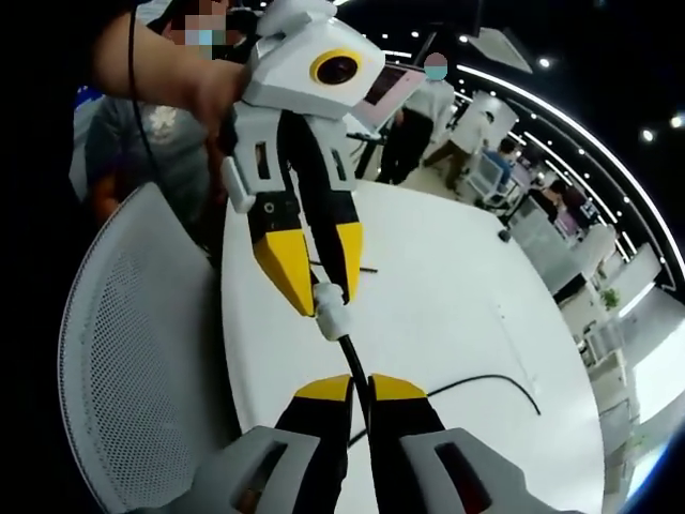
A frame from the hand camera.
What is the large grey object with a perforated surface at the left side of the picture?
The mesh back of a chair
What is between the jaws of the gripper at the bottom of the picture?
A black cable
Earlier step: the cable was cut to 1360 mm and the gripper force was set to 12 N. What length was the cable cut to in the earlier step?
1360 mm
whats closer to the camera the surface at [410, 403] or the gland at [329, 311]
the surface at [410, 403]
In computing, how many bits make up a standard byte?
Eight bits
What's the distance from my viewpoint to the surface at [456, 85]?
384.6 centimeters
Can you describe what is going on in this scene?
Two grippers with yellow-tipped jaws are working with a black cable and a small white fitting above a white table. A person is at the left next to a mesh-backed chair. Behind the table is a busy office with people, desks and ceiling lights.
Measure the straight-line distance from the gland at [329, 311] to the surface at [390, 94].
62.8 centimeters
